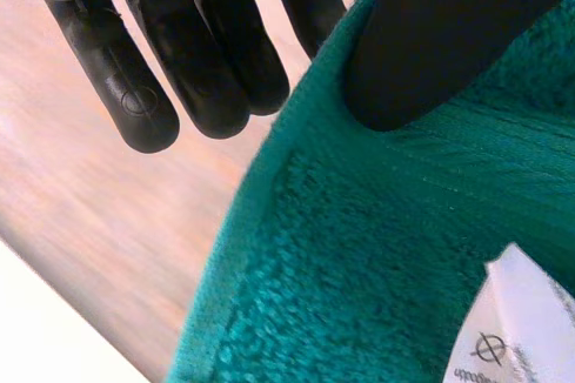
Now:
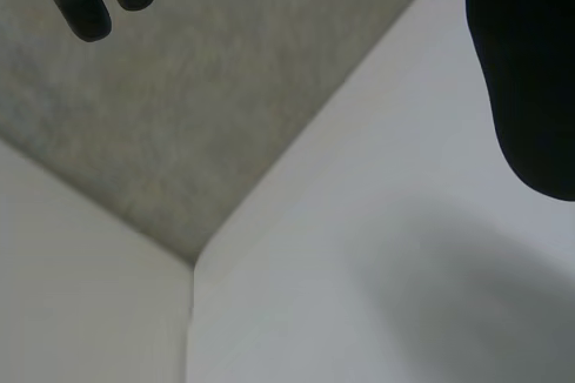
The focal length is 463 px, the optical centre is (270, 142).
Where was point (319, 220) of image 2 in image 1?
out of view
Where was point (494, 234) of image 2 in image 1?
out of view
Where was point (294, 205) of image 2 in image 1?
out of view
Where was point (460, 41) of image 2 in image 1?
out of view
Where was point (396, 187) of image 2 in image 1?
out of view
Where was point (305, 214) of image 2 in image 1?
out of view
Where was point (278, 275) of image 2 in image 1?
out of view
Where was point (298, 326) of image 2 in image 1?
out of view
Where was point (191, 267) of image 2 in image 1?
out of view
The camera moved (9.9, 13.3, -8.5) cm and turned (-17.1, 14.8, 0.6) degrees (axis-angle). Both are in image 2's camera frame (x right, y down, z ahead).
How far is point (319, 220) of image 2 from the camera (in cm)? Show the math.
Same point in image 1: out of view, so can't triangulate
Estimated depth ≈ 49.1 cm
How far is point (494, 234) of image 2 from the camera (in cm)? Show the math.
Same point in image 1: out of view, so can't triangulate
Estimated depth ≈ 28.9 cm
